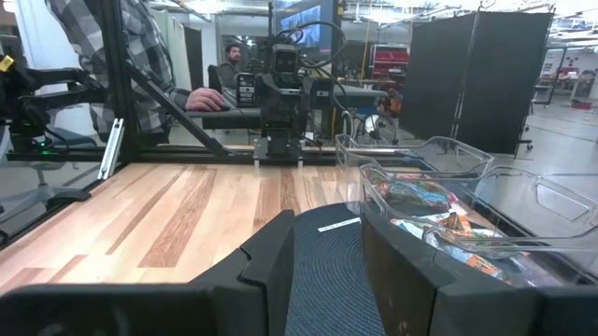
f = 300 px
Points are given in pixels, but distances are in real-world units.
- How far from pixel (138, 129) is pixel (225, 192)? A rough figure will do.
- Straight line: 32 cm.
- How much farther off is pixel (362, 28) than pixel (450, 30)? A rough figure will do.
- Estimated 90 cm.
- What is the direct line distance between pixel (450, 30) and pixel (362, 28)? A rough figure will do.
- 137 cm
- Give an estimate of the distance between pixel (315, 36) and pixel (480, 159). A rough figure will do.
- I get 70 cm.
